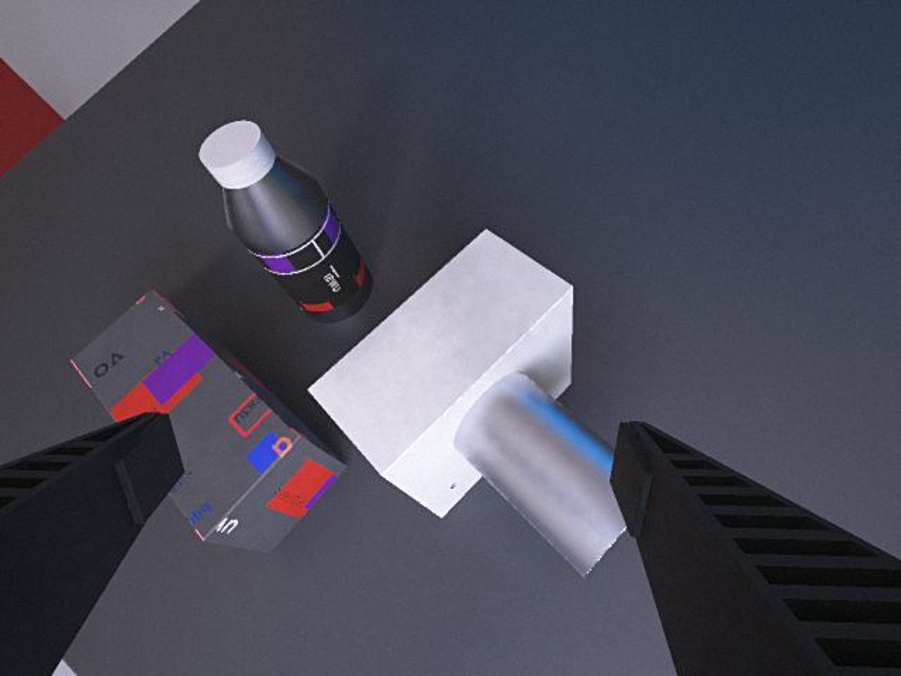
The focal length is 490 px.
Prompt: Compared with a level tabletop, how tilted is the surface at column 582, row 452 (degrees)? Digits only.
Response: 22

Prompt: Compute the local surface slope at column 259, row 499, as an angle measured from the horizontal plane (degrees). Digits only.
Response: 90

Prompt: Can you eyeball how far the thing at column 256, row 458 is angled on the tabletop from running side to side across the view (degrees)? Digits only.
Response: 41

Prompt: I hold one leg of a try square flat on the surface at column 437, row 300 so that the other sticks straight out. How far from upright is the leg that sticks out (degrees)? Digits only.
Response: 0

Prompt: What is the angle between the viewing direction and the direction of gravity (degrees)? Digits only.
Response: 31

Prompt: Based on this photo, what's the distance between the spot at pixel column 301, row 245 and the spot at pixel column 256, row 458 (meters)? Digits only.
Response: 0.107

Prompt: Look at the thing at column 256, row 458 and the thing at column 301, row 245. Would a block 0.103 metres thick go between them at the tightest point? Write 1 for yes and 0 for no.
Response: 0

